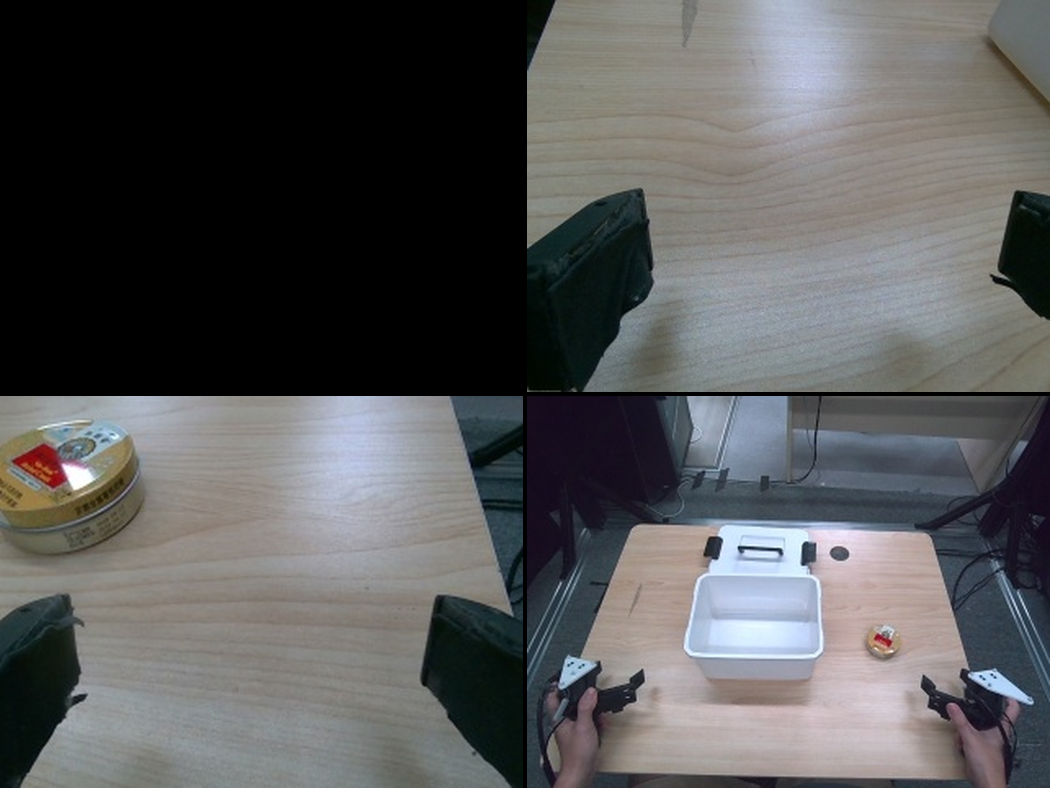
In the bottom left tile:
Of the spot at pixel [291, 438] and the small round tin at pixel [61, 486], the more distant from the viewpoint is the spot at pixel [291, 438].
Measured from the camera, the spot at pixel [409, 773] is 11 cm away.
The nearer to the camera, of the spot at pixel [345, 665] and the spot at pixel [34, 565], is the spot at pixel [345, 665].
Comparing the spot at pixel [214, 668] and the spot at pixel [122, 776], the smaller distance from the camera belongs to the spot at pixel [122, 776].
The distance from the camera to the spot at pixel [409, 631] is 14 cm.
